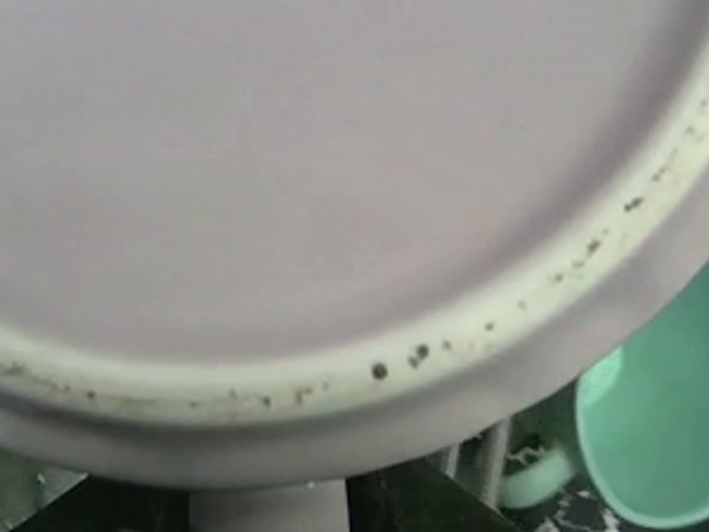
As the crow flies, the lilac cup at (x=220, y=15) to the point at (x=102, y=511) is 4.8 cm.
The lilac cup at (x=220, y=15) sits 7.9 cm from the camera.
Looking through the camera, the point at (x=62, y=310) is about 7.6 cm away.
From where the picture was taken, the point at (x=109, y=102) is about 7.8 cm away.
The point at (x=298, y=431) appears at a camera distance of 7.7 cm.
Looking through the camera, the point at (x=239, y=483) is about 8.0 cm away.
The depth at the point at (x=102, y=511) is 8.8 cm.
